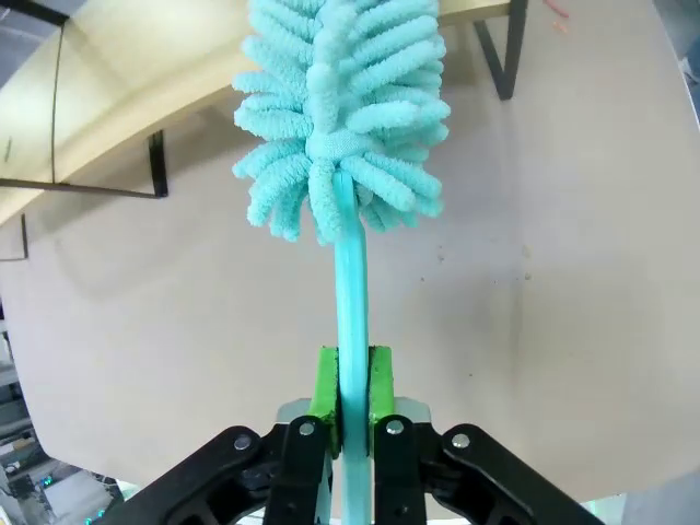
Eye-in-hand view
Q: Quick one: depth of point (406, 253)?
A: Around 0.364 m
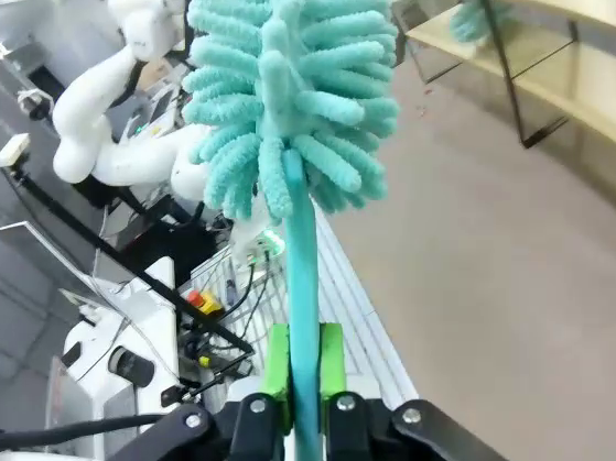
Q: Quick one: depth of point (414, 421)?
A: Around 0.086 m
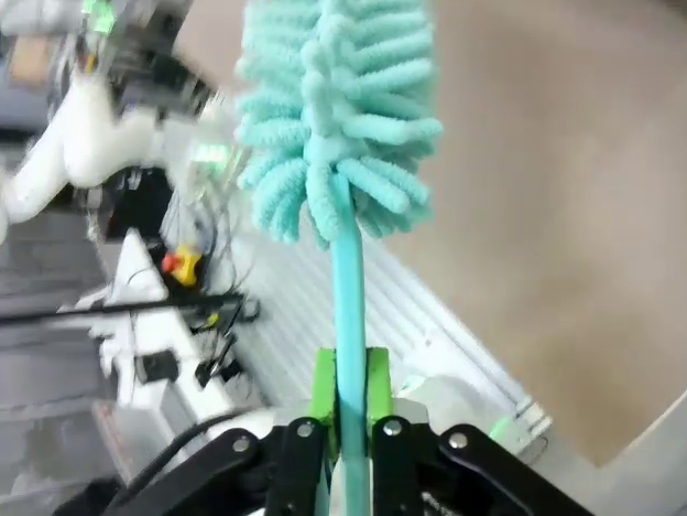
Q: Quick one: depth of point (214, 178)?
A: Around 0.898 m
